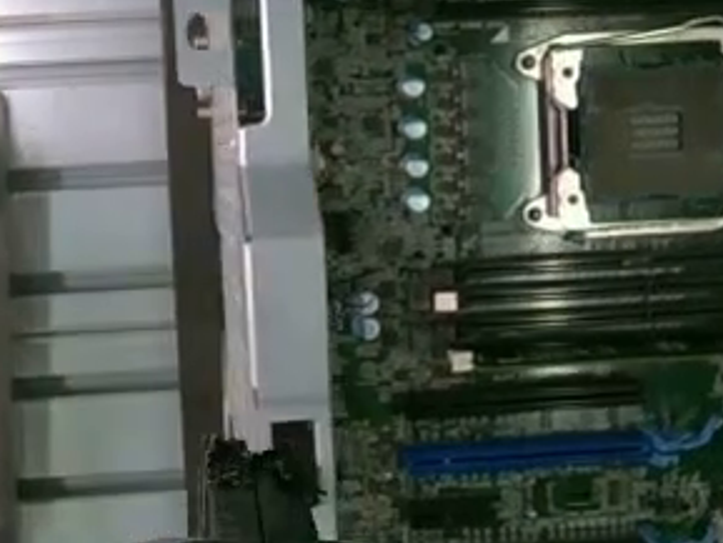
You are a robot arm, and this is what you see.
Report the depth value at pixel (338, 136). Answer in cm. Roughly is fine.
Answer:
36 centimeters
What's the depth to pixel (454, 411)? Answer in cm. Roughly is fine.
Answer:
38 centimeters
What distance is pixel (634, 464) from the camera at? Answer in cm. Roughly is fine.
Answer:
40 centimeters
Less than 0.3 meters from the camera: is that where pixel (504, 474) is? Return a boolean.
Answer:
false
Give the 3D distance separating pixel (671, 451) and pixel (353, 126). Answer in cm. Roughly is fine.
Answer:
17 centimeters
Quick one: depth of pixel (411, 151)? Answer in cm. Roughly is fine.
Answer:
37 centimeters
